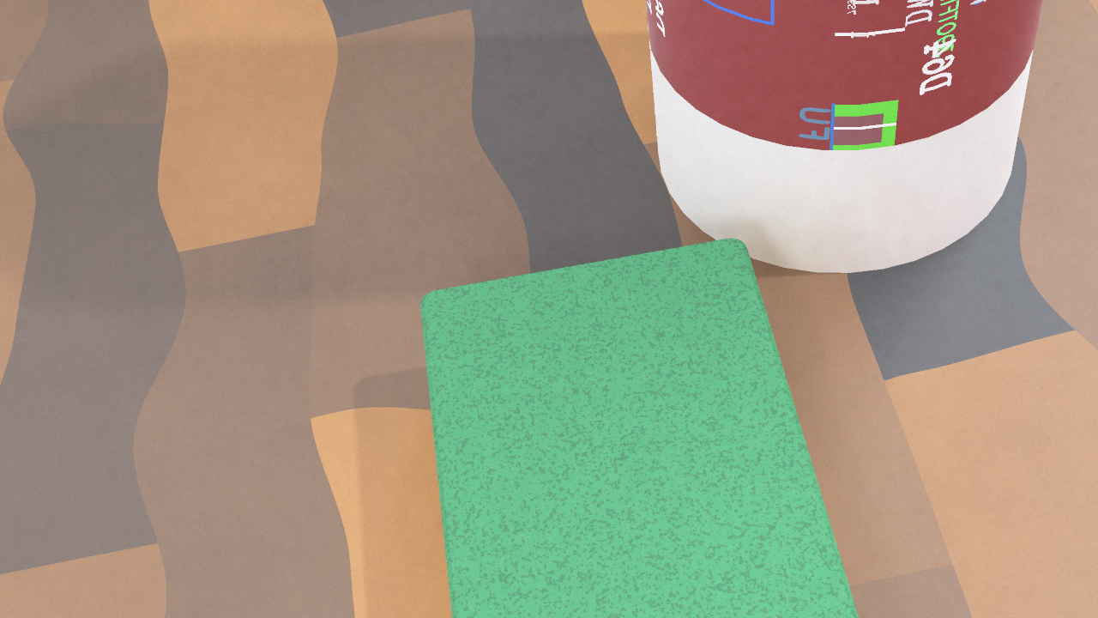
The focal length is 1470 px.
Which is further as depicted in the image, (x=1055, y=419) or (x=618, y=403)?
(x=1055, y=419)

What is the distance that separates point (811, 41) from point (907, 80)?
0.075ft

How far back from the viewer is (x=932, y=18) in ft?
0.946

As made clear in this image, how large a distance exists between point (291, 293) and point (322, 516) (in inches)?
2.59

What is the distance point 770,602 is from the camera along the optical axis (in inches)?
10.23

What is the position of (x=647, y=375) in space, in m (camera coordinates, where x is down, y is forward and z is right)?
(0.013, 0.294, 0.020)

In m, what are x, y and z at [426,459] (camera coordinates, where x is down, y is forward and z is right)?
(0.033, 0.324, -0.027)

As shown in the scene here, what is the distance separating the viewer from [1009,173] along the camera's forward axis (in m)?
0.355

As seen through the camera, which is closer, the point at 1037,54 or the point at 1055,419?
the point at 1055,419

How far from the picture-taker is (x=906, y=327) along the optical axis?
0.332m

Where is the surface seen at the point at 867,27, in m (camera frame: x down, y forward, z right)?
(-0.055, 0.288, 0.062)

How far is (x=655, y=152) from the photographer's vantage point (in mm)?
377

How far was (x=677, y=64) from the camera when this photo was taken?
0.324 meters

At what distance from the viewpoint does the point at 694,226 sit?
0.359m

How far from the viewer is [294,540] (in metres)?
0.315

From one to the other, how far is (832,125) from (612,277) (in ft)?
0.184

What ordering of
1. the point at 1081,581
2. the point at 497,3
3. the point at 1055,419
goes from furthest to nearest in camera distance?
1. the point at 497,3
2. the point at 1055,419
3. the point at 1081,581

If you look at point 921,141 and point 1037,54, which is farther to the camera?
point 1037,54

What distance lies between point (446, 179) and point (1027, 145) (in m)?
0.145

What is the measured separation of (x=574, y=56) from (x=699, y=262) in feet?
0.368

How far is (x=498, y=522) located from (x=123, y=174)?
175 millimetres

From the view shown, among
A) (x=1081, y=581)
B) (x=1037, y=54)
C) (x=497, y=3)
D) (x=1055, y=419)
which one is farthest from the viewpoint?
(x=497, y=3)

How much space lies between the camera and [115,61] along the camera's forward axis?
0.425 meters
